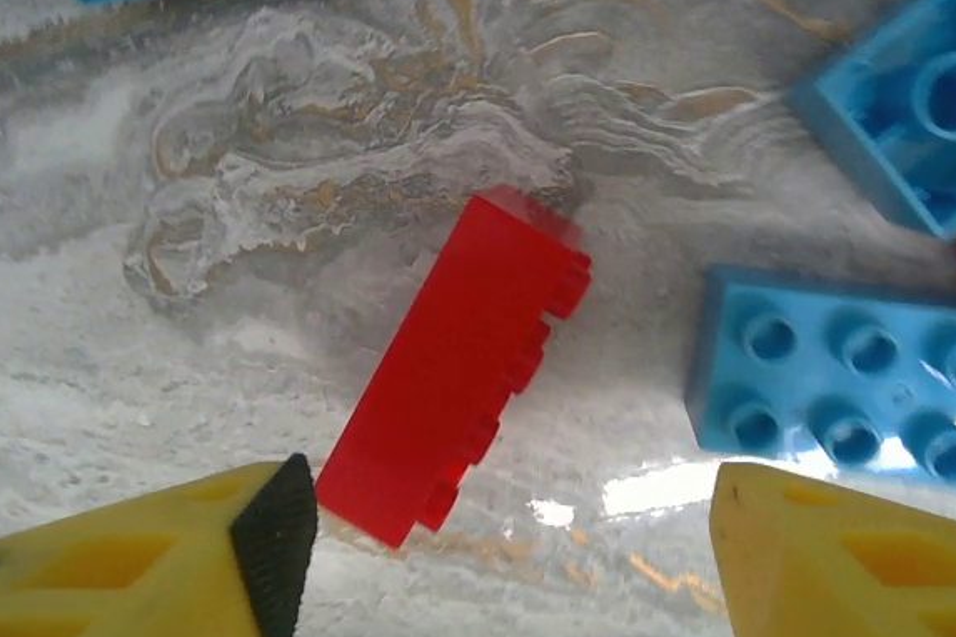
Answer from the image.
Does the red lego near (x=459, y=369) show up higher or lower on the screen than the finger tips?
Higher.
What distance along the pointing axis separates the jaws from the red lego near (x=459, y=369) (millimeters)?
21 mm.
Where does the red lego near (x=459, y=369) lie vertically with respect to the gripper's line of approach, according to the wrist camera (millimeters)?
Up by 7 mm.
